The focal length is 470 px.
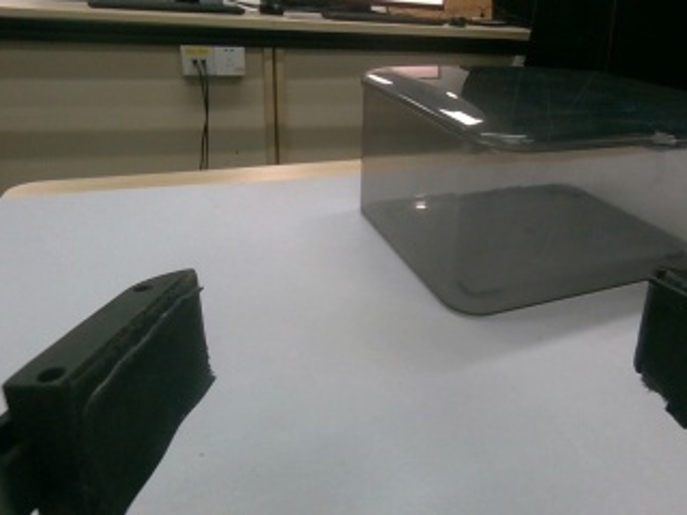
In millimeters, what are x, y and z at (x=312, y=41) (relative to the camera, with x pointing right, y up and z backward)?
(-69, 493, -1065)

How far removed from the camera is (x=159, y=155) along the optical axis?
4.581 feet

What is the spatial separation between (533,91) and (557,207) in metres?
0.090

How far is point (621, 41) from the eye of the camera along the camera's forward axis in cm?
123.1

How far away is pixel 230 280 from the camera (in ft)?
0.888

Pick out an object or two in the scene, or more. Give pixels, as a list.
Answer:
- smoky transparent plastic box (563, 183)

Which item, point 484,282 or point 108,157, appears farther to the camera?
point 108,157

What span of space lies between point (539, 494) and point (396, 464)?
5.1cm

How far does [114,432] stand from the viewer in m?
0.065

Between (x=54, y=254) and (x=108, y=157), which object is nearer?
(x=54, y=254)

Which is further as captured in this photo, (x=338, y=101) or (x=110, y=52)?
(x=338, y=101)

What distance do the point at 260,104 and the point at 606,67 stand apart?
1.027 m

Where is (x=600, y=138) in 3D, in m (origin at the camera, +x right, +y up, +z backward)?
(0.121, 0.056, -0.212)

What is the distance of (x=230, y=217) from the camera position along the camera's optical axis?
34.2cm

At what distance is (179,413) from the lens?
82 millimetres

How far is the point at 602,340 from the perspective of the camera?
0.233m

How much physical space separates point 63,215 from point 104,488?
0.320 metres

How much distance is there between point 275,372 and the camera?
207 mm
